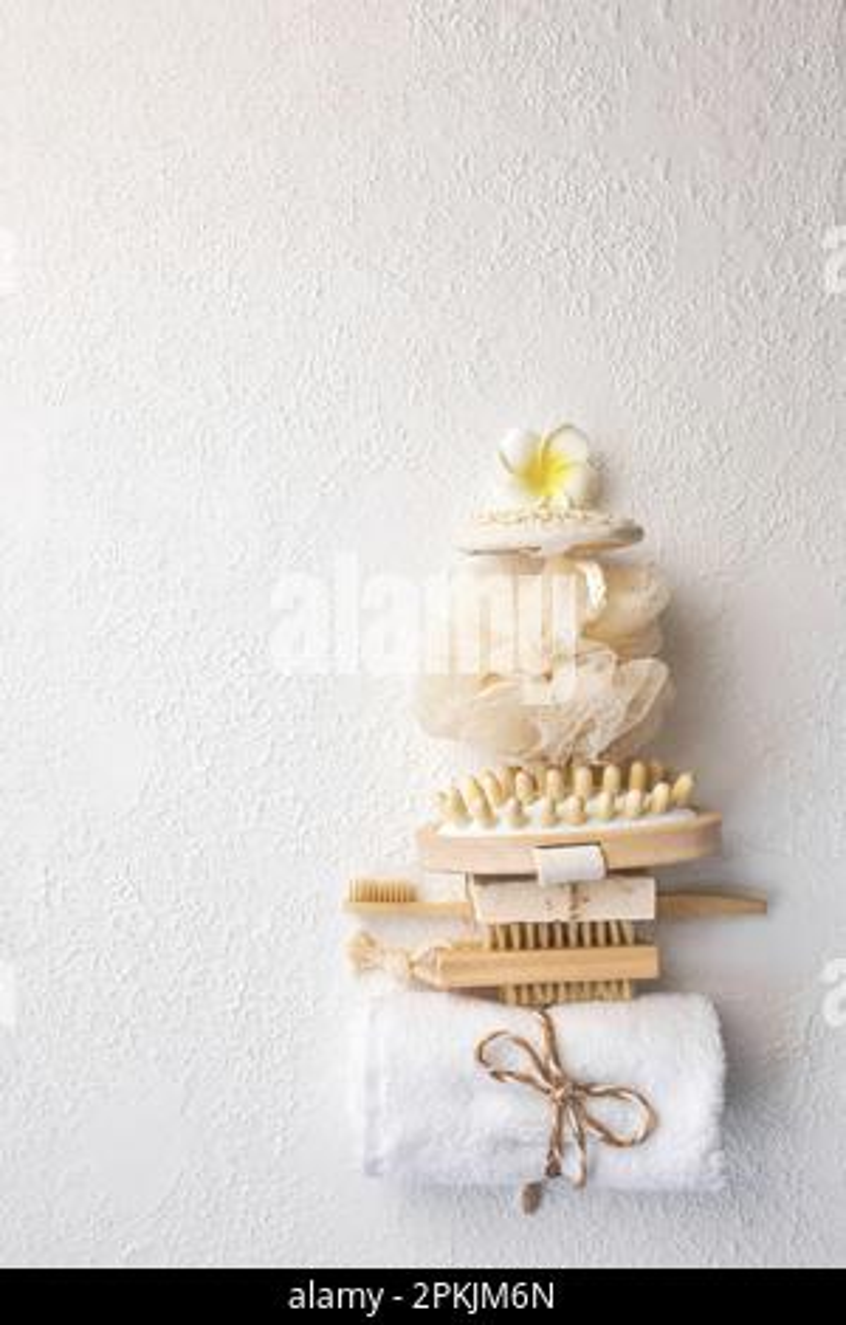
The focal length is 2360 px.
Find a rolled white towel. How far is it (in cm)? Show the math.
Position in the image: (514, 1120)
Endpoints: (356, 1089), (723, 1095)
Apparent size = sqrt((723 - 356)^2 + (1095 - 1089)^2) = 367 px
Real size: about 16.4 cm
Distance = focal length * real size / apparent size = 2360 * 16.4 / 367 = 105.5 cm
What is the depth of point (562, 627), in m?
1.05
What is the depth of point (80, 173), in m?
1.11
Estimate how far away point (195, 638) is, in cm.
110.4
